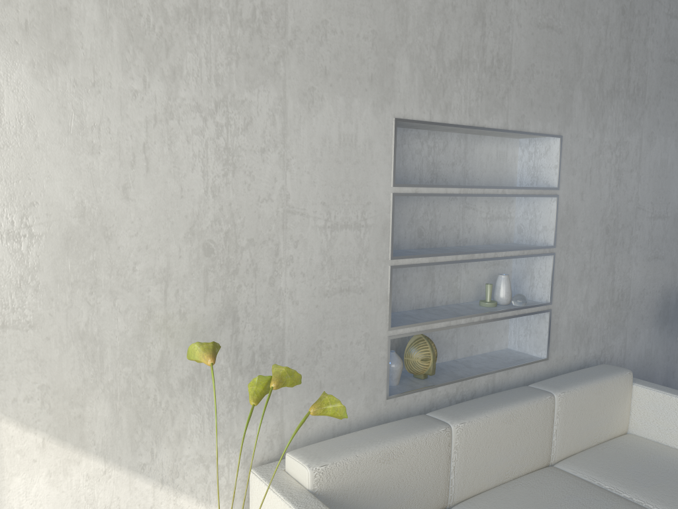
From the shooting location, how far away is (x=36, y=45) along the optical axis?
53.5 inches

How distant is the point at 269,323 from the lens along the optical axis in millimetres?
1790

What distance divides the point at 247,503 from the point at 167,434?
37 centimetres

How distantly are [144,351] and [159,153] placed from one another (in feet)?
1.74

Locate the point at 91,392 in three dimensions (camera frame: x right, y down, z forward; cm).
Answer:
(-64, 35, 151)

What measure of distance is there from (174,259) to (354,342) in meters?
0.69

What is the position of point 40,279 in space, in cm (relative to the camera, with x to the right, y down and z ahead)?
(-72, 6, 142)

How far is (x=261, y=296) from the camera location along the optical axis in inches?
69.5

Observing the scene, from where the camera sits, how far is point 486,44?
2.20 metres

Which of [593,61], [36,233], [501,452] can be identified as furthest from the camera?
[593,61]

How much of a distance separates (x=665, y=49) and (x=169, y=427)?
2871mm

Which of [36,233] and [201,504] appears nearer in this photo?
[36,233]

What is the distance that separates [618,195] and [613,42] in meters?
0.70

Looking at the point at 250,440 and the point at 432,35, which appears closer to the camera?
the point at 250,440

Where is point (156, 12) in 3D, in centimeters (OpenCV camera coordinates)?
(-47, -62, 150)

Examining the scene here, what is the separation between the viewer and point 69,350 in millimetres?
1471

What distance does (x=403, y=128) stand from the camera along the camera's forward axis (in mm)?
2286

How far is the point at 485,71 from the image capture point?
2.21 metres

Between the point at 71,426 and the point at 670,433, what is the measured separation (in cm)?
235

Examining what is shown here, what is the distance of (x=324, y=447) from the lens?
5.84 ft

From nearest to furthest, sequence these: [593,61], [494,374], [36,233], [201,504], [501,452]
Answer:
[36,233], [201,504], [501,452], [494,374], [593,61]

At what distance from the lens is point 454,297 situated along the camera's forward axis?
255cm

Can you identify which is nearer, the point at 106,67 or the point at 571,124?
the point at 106,67
